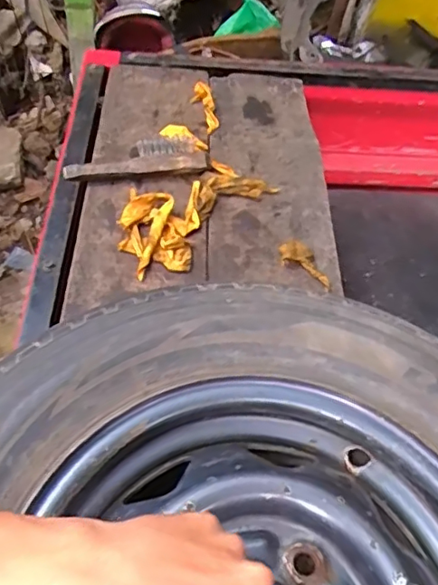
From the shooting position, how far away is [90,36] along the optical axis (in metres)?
1.55

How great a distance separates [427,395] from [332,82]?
0.83m

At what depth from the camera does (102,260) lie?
703mm

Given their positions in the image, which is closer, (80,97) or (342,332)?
(342,332)

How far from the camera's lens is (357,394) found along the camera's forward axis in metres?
0.47

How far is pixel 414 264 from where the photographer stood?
1167 millimetres

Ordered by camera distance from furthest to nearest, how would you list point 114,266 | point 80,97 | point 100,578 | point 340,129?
point 340,129
point 80,97
point 114,266
point 100,578

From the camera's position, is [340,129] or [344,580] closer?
[344,580]

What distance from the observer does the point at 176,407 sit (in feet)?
1.47

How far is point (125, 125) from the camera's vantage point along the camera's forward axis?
85.8cm

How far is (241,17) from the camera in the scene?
1.45 m

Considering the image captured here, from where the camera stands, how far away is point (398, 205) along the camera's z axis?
4.177 ft

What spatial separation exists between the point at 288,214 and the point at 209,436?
0.40m

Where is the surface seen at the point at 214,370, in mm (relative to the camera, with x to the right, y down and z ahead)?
(-4, 64, 464)

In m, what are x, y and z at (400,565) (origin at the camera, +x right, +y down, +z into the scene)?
(0.124, 0.187, 0.397)

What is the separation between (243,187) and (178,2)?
1.19 metres

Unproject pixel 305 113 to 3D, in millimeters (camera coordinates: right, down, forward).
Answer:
(141, -294, 916)

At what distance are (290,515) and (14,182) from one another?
1.66 metres

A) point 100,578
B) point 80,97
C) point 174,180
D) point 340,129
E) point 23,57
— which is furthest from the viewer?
point 23,57

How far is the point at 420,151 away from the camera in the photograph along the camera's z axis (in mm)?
1269

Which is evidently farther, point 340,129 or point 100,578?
point 340,129

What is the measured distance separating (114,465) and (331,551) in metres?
0.17

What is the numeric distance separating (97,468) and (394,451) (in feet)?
0.74
